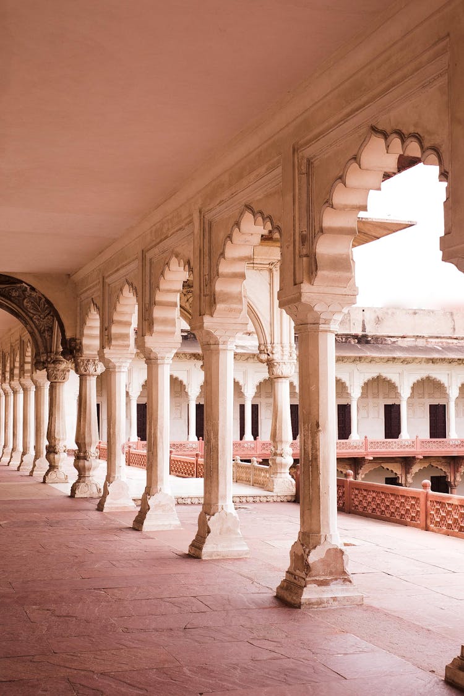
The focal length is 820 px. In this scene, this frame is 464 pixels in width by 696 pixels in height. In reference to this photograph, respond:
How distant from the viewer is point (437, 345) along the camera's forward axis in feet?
96.8

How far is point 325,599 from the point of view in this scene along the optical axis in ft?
20.0

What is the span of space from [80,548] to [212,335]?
2.73 m

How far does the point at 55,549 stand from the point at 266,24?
5.93 m

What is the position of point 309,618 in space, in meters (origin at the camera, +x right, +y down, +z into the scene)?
(0.54, 1.90, 5.77)

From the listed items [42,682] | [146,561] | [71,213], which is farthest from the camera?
[71,213]

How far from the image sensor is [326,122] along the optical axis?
593 centimetres

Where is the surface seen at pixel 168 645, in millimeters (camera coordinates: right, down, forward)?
(-396, 1861, 5156)

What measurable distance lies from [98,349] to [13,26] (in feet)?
27.2

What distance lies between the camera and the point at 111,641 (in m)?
5.26

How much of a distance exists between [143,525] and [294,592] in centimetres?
420

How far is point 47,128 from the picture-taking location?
695 cm

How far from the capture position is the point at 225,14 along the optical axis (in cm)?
494

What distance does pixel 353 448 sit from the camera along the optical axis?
1035 inches

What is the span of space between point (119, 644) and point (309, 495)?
1904 mm

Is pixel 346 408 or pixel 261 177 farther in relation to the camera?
pixel 346 408

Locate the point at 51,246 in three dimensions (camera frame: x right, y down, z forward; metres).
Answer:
(-2.63, -1.47, 11.97)

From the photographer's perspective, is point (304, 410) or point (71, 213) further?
point (71, 213)

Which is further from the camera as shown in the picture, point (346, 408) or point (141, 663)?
point (346, 408)

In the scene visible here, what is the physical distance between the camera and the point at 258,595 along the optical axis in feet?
21.5

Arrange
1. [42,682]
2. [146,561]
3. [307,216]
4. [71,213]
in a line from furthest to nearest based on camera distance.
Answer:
1. [71,213]
2. [146,561]
3. [307,216]
4. [42,682]

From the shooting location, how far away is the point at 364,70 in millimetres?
5402

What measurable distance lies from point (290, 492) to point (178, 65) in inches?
394
